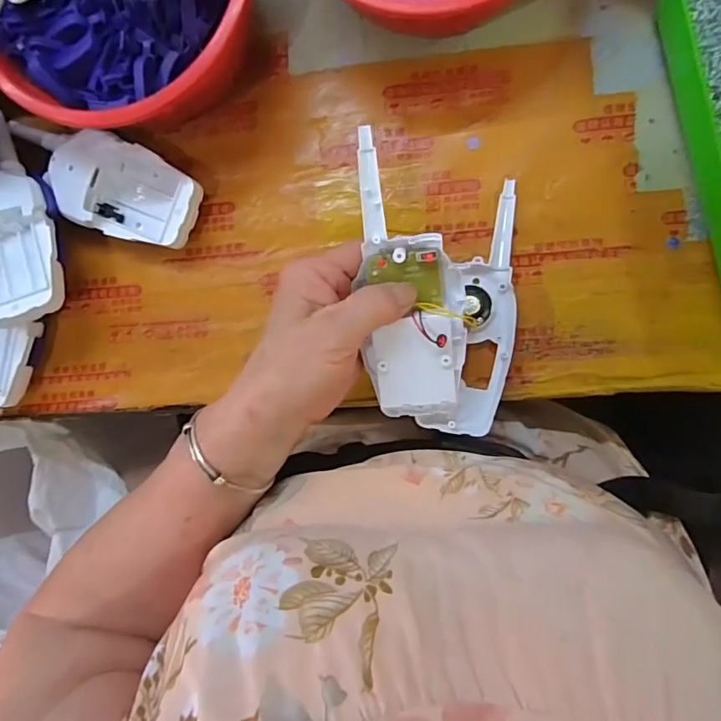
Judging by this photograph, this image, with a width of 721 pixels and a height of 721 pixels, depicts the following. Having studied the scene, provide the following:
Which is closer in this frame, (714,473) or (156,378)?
(156,378)

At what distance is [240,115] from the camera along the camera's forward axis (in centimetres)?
36.6

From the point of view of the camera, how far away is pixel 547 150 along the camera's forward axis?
33.2 cm

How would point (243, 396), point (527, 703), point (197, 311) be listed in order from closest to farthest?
1. point (527, 703)
2. point (243, 396)
3. point (197, 311)

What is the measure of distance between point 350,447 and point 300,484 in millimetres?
51

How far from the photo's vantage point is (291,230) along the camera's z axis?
361mm

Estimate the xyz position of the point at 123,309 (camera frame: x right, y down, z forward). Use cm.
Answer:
(-17.8, -3.9, 38.1)

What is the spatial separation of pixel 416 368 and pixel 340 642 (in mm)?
152

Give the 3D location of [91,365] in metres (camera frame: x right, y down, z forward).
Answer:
(-0.203, 0.004, 0.383)

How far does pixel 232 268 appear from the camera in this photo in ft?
1.205

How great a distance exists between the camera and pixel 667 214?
1.073 feet

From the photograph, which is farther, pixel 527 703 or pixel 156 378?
pixel 156 378

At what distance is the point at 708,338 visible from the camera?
1.065 ft

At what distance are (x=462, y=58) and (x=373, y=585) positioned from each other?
12.91 inches

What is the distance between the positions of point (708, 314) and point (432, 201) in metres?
0.192

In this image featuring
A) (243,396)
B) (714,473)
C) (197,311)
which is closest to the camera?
(243,396)

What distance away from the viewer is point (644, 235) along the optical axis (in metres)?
0.329

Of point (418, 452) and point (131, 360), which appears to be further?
point (131, 360)

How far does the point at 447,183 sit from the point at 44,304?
0.908ft

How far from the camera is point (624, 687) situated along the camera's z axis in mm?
182

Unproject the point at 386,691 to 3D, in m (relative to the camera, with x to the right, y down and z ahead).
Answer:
(0.010, 0.123, 0.188)

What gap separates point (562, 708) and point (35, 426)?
454 mm

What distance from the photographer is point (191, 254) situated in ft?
1.214
